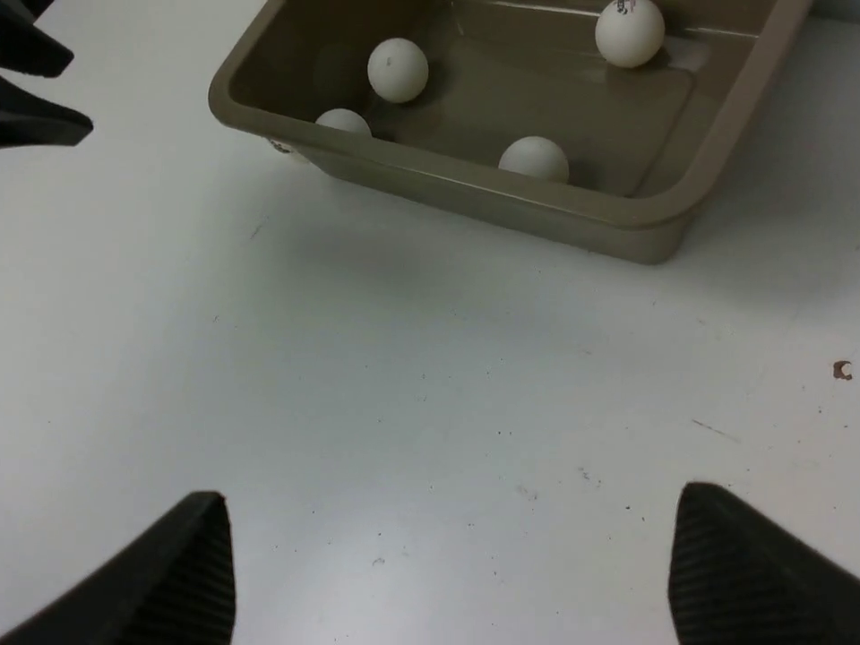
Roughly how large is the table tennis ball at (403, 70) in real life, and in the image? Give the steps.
Physical span ~ 4.0 cm
Opposite edges: (367, 70), (428, 70)
Span in the image = 428 - 367 = 61 px
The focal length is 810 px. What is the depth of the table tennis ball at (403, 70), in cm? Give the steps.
Depth = focal length * physical span / span in the image = 810 * 4.0 / 61 = 53.1 cm
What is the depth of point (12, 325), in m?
0.593
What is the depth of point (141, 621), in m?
0.086
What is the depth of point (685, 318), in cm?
42.2
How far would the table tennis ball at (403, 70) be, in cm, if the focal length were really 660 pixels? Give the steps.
Depth = focal length * physical span / span in the image = 660 * 4.0 / 61 = 43.3 cm
